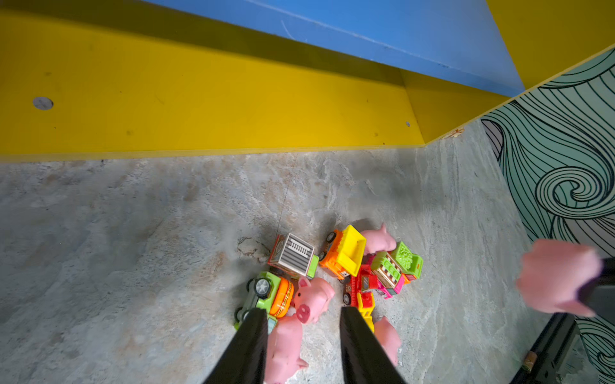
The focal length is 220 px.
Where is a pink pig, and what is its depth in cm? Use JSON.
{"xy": [315, 293], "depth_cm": 18.7}
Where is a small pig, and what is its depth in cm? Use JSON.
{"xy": [285, 362], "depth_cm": 17.1}
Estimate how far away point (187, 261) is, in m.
0.18
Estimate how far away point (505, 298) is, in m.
0.39
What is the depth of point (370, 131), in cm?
31.4
